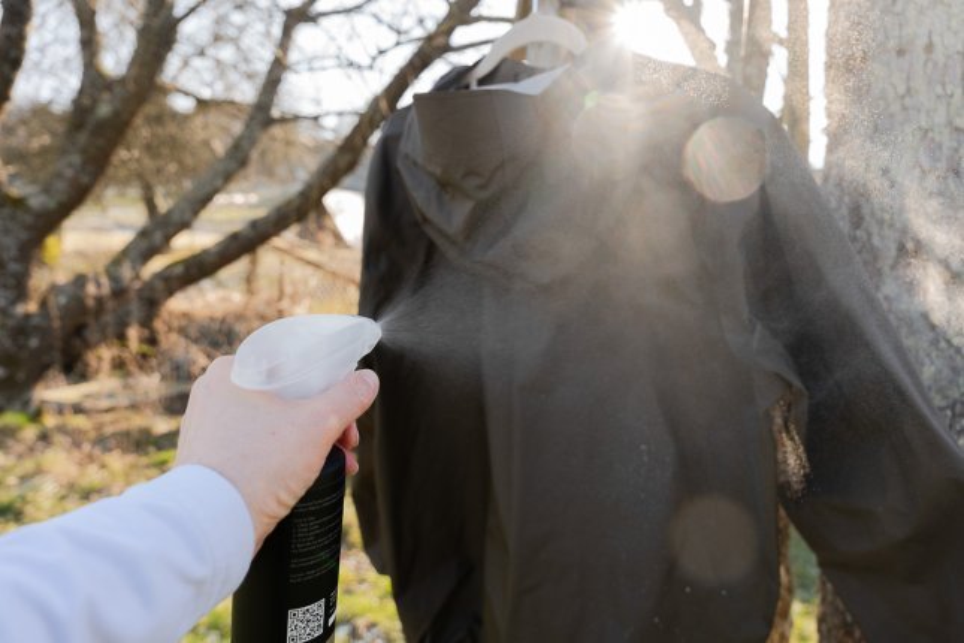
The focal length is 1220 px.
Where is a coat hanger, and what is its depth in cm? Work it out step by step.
Location: (526, 38)
Endpoints: (467, 77), (574, 26)
Size in pixels = √((574 − 467)² + (77 − 26)²) = 119 px
True size ≈ 13.0 cm
Distance from the camera = focal length × true size ÷ size in pixels = 1220 × 13.0 ÷ 119 = 133.3 cm
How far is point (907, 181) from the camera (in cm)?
127.6
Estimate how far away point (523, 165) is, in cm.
117.4
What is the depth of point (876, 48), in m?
1.30
